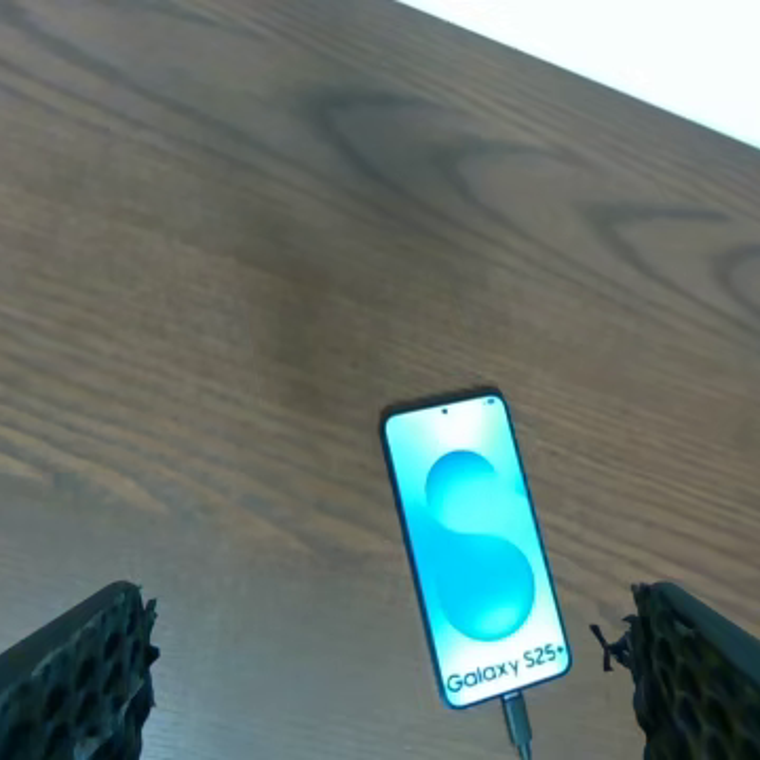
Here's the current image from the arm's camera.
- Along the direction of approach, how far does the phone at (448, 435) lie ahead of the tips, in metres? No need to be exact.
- 0.26 m
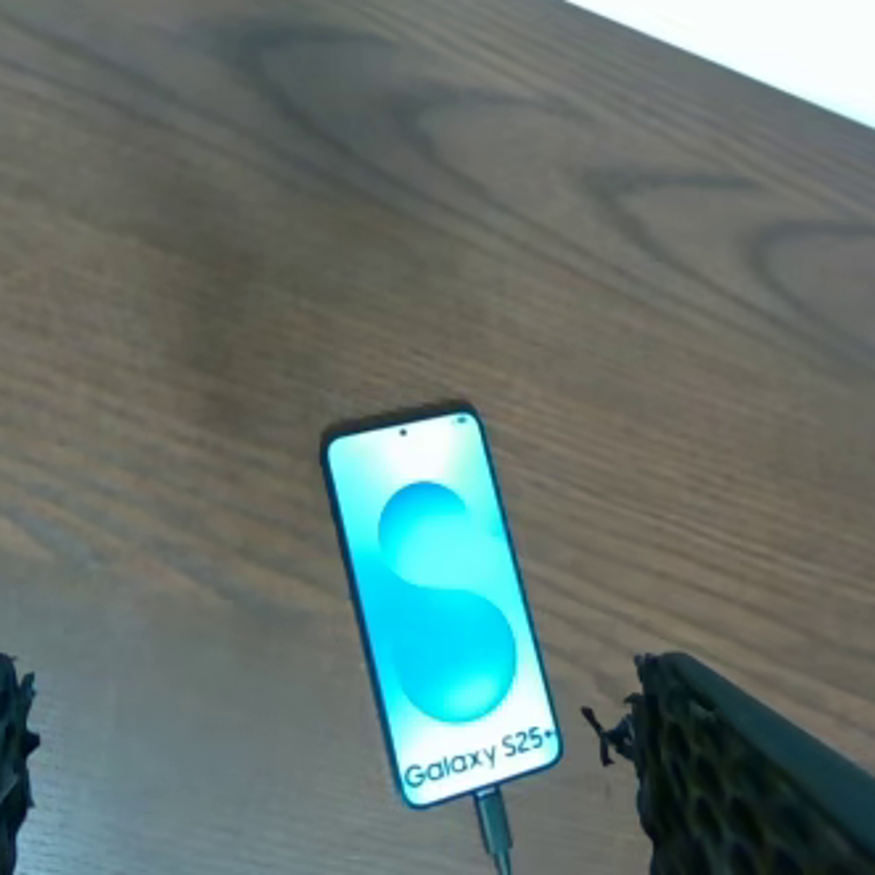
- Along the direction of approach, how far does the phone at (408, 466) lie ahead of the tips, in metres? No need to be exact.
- 0.25 m
